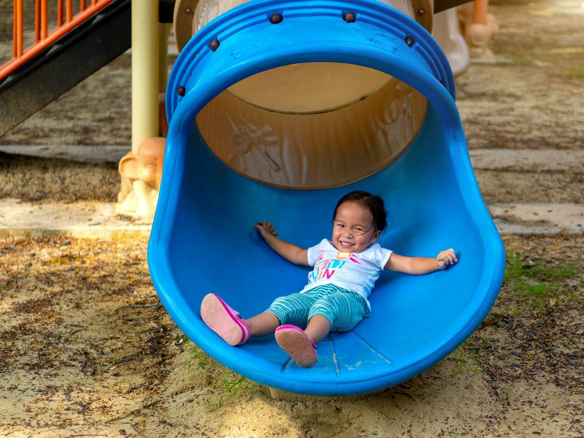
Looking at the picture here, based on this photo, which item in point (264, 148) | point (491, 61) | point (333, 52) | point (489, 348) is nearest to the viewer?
point (333, 52)

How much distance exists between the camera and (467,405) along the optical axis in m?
2.38

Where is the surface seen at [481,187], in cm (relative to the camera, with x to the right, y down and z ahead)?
(128, -22, 468)

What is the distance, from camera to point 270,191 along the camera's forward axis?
3.36 meters

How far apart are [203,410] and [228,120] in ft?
5.38

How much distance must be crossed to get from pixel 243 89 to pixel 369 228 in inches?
47.5

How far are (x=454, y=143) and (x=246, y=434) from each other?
4.39ft

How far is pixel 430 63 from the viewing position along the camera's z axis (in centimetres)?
270

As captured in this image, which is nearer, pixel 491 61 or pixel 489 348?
pixel 489 348

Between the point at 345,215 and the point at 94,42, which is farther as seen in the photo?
the point at 94,42

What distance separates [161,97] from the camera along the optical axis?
4.58 meters

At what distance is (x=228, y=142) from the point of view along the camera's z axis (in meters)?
3.44

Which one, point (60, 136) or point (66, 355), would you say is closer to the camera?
point (66, 355)

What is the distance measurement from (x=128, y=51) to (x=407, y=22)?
299 inches

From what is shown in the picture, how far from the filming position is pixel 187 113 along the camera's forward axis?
2583 mm

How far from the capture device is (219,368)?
2612 mm

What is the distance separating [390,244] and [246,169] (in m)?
0.83

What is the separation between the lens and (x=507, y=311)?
307 cm

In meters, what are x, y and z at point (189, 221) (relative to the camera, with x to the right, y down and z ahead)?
(-0.40, 0.01, 2.71)

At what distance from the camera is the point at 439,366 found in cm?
262

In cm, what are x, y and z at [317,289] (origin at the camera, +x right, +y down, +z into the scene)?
(10, 27, 263)

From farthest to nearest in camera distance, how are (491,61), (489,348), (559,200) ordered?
(491,61) > (559,200) > (489,348)

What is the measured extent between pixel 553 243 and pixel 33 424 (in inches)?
111
